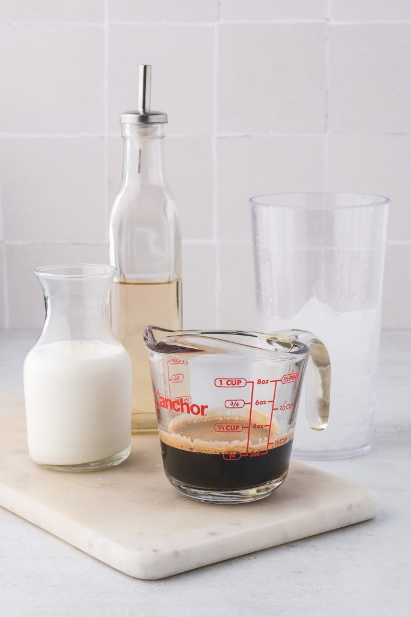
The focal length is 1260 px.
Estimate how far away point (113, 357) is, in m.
0.84
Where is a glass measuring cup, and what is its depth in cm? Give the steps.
Pixel: (233, 407)
Edges: (174, 485), (290, 331)
Size in pixels = √((290 - 174)² + (485 - 331)²) = 193 px
True size ≈ 11.9 cm
Distance from the camera = focal length × true size / size in pixels = 1260 × 11.9 / 193 = 77.7 cm
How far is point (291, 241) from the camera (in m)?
0.87
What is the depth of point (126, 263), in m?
0.90
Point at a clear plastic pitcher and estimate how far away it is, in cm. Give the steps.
Pixel: (326, 299)
Edges: (310, 193), (351, 454)
Size in pixels = √((351 - 310)² + (454 - 193)²) = 264 px
True size ≈ 18.4 cm
Distance from the camera = focal length × true size / size in pixels = 1260 × 18.4 / 264 = 87.8 cm
